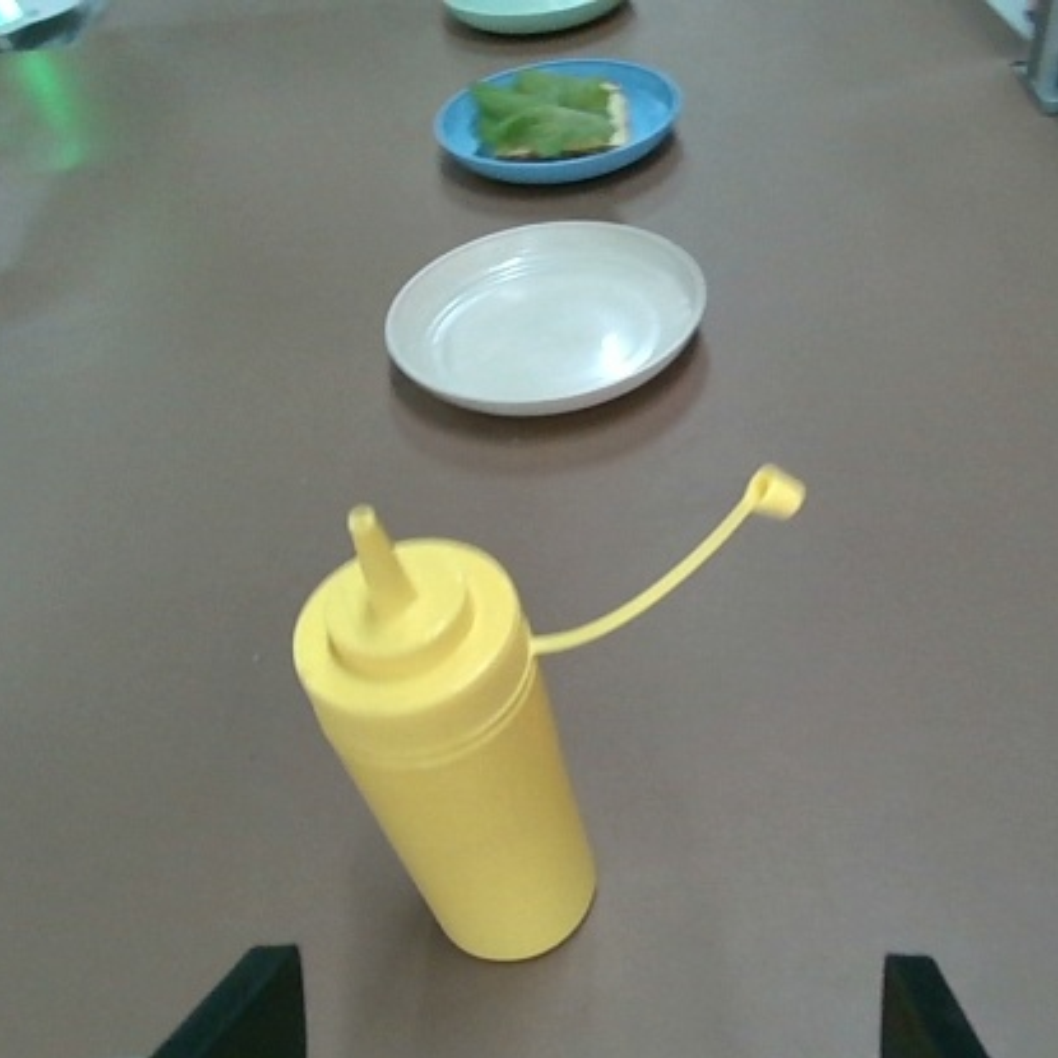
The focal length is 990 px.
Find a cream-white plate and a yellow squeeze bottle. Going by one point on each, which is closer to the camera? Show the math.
Cream-white plate: pixel (539, 319), depth: about 63.5 cm
Yellow squeeze bottle: pixel (414, 648), depth: about 24.6 cm
Comparison: 24.6 < 63.5
Closer to the camera: yellow squeeze bottle
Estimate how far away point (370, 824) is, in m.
0.41
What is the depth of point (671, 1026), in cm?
34.7
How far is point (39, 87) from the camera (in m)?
0.98
